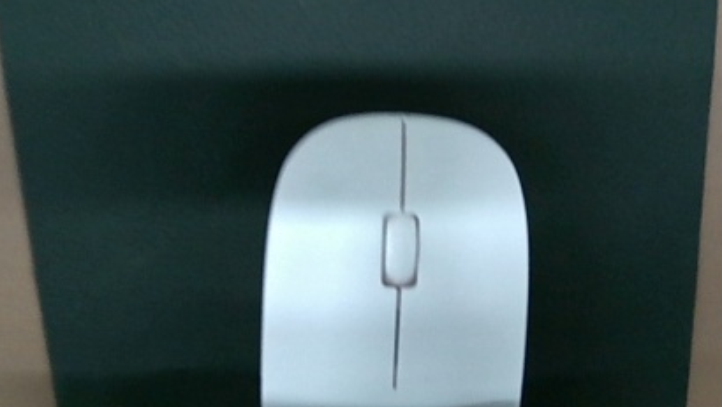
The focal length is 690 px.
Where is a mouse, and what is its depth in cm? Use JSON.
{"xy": [398, 222], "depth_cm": 14.3}
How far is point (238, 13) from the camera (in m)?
0.152
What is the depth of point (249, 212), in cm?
16.2
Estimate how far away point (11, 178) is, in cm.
15.8
